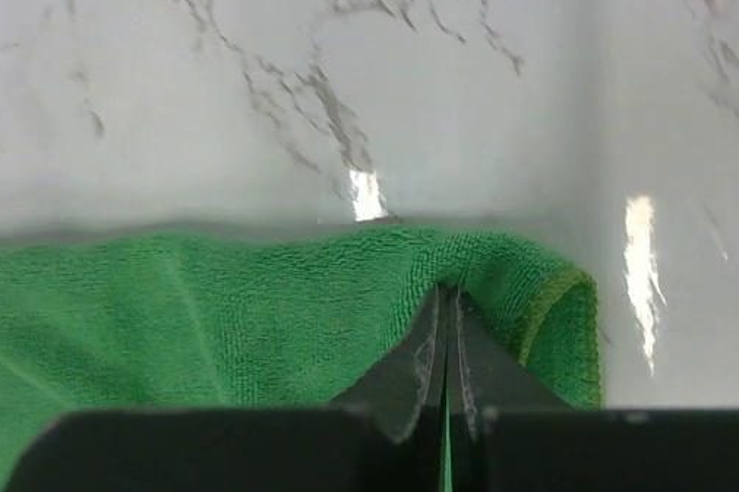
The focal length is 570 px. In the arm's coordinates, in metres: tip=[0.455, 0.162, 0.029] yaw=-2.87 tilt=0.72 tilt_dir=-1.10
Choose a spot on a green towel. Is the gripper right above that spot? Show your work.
Green towel: pixel (167, 319)
Going straight down, the gripper lands at: (457, 291)
Offset right in the image ≈ -0.087 m
Offset up in the image ≈ -0.010 m
Image right, in the arm's axes = (cos(yaw), sin(yaw)) = (cos(-2.87), sin(-2.87)) = (-0.963, -0.268)
Image up, in the arm's axes = (-sin(yaw), cos(yaw)) = (0.268, -0.963)
Move = offset right × image right + offset up × image up = -0.087 × (-0.963, -0.268) + (-0.010) × (0.268, -0.963) = (0.081, 0.033) m
Goal = tip + move = (0.455, 0.162) + (0.081, 0.033) = (0.536, 0.195) m
Distance to move = √(0.081² + 0.033²) = 0.087 m
Lined up (within 0.02 m)? 0.087 ≥ 0.02, so no
